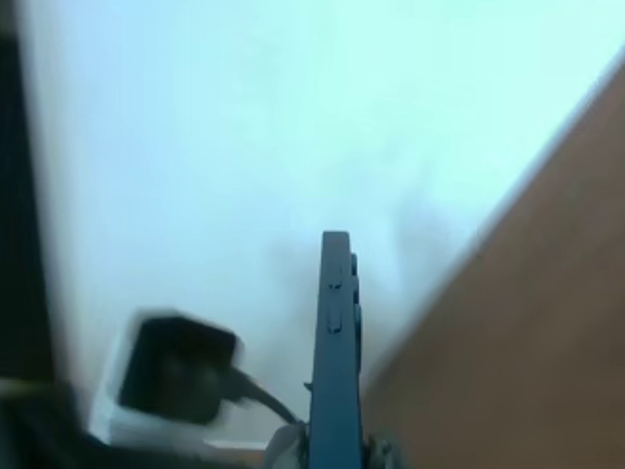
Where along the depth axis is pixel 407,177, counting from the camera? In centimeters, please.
50.6 centimeters
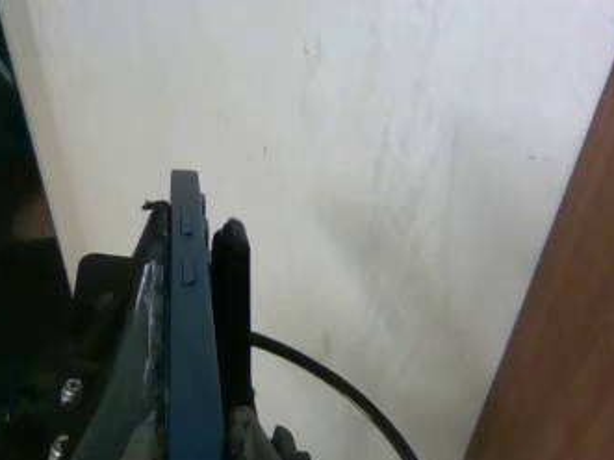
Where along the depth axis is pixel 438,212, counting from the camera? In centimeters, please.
48.0 centimeters
